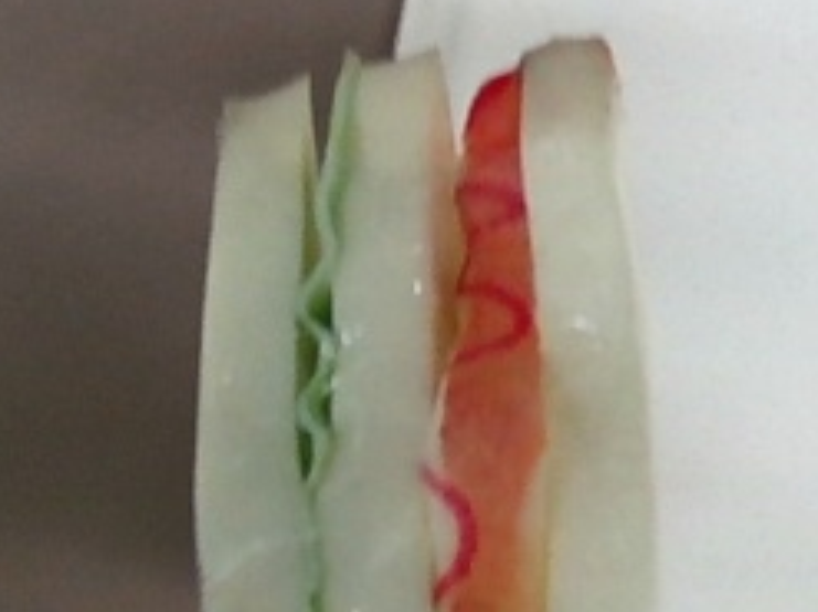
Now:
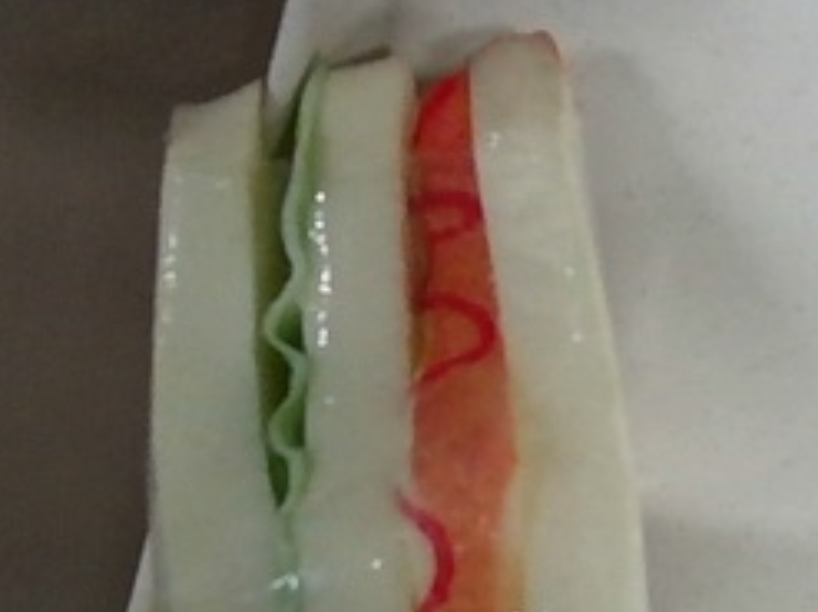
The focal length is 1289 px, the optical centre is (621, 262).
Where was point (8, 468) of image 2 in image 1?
hidden
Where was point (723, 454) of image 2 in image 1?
[715, 78]
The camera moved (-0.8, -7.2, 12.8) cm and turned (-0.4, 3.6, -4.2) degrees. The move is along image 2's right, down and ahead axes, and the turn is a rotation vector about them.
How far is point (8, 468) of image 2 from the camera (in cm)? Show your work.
In image 1: hidden, so can't triangulate
Depth ≈ 18.5 cm
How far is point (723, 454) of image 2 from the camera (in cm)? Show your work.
In image 1: (715, 78)
Lens distortion: small
Corrected for the turn = (715, 78) rotated by (0.4, -3.6, 4.2) degrees = (647, 74)
Parallax in y = 74 - 454 = -380 px
Pixels from centre = 74 - 262 = -188 px
Depth = (focal length * move down - pixels from centre * move ahead) / parallax = (1289 * (-7.2) - (-188) * 12.8) / (-380) = (-9280.8 - (-2406.4)) / (-380) = -6874.4 / (-380) = 18.1 cm
